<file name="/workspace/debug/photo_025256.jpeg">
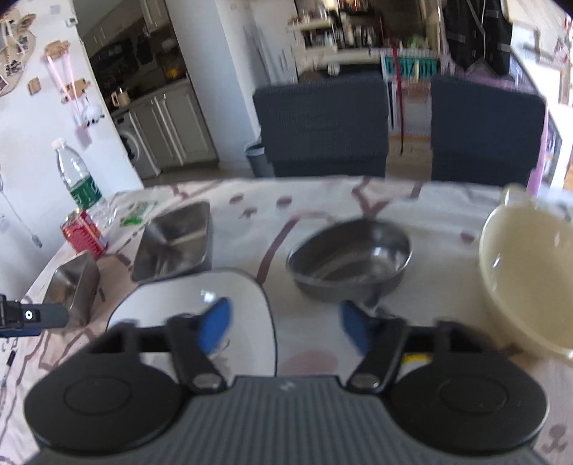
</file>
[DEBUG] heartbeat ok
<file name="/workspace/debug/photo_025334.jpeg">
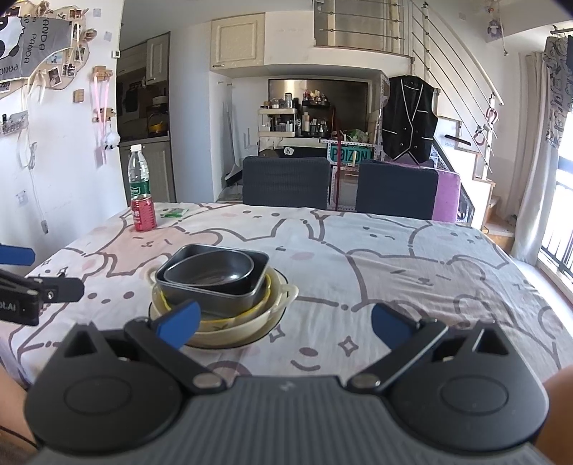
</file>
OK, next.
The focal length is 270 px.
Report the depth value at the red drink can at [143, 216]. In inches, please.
approx. 25.1 inches

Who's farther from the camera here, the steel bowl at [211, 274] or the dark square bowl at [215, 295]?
the steel bowl

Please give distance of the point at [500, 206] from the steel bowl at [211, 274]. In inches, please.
approx. 130.5 inches

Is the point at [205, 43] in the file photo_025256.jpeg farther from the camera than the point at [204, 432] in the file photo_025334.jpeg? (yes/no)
yes

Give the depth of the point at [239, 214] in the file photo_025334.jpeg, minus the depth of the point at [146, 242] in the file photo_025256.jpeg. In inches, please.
17.1 inches

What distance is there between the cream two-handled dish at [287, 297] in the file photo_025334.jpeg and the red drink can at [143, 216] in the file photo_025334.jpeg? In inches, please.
approx. 20.2 inches

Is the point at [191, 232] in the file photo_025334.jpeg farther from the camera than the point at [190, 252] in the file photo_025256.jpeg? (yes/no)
yes

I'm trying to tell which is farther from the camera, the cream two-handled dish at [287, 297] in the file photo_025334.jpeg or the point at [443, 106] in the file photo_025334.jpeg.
the point at [443, 106] in the file photo_025334.jpeg

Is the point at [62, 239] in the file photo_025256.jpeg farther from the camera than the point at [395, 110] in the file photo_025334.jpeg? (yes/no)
no

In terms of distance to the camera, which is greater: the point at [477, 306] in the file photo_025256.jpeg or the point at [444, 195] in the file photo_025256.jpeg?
the point at [444, 195] in the file photo_025256.jpeg

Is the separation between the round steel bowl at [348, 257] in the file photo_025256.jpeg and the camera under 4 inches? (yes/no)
no

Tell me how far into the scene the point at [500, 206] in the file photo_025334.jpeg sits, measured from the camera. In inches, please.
approx. 92.7 inches

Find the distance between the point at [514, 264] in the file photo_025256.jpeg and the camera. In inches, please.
approx. 8.1 inches

